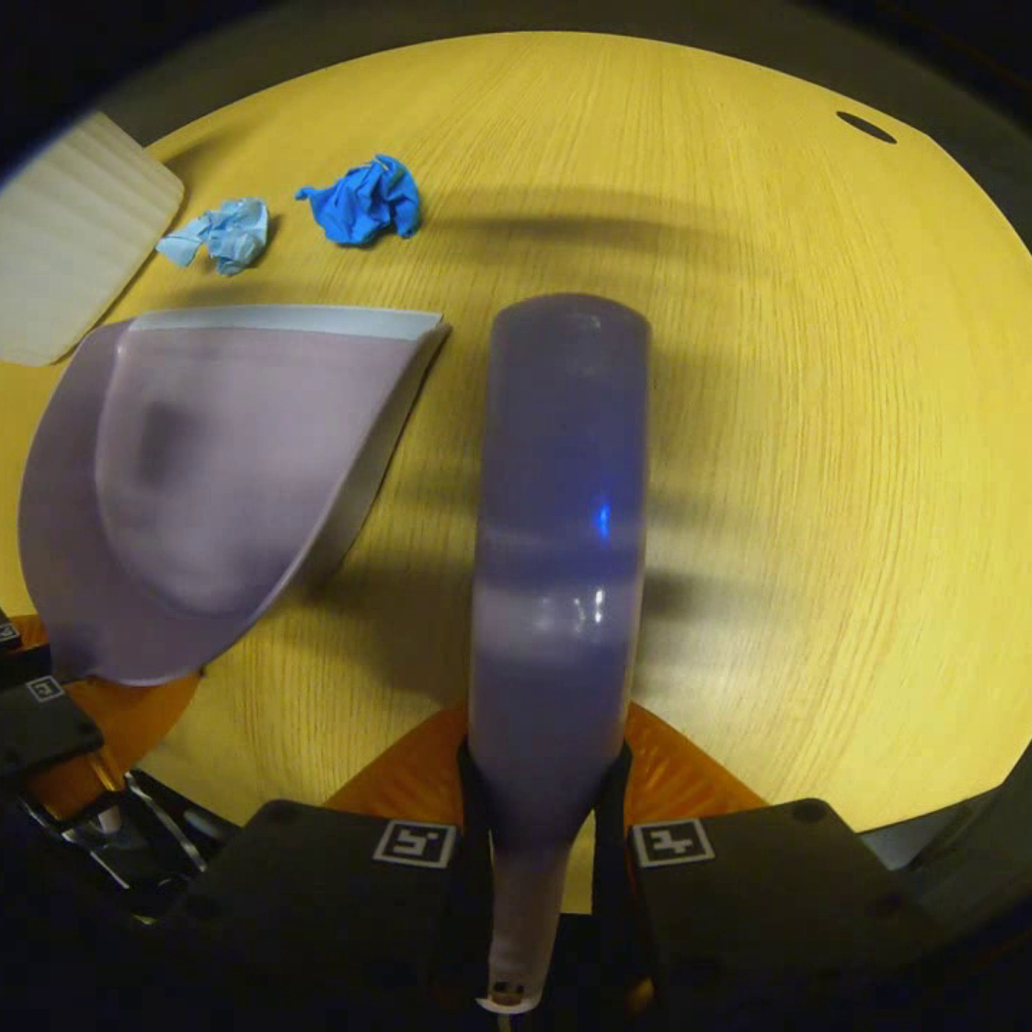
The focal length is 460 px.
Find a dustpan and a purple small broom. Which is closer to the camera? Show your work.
Dustpan: at (217, 459), depth ~ 15.1 cm
Purple small broom: at (561, 516), depth ~ 8.6 cm
Comparison: 8.6 < 15.1
Closer: purple small broom
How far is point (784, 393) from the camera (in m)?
0.13
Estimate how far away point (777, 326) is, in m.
0.13
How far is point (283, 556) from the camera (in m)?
0.15
